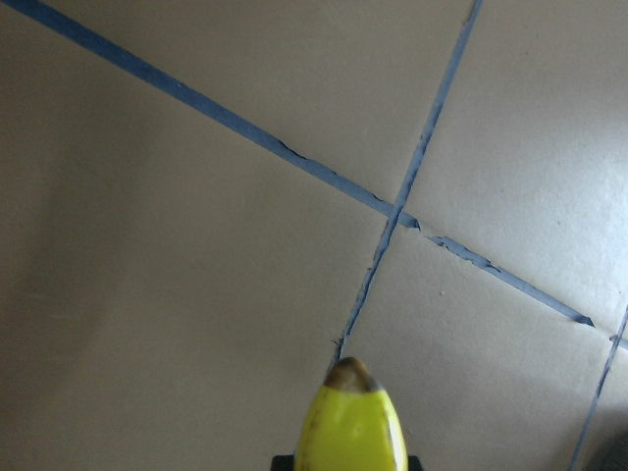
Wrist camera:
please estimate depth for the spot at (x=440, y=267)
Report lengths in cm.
39.8 centimeters
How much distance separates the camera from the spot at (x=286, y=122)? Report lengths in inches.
12.1 inches
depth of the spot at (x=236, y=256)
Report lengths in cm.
30.5 centimeters
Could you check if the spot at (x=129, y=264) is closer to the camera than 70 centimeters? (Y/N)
Y
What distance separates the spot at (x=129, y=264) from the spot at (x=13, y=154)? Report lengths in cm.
8.3 centimeters
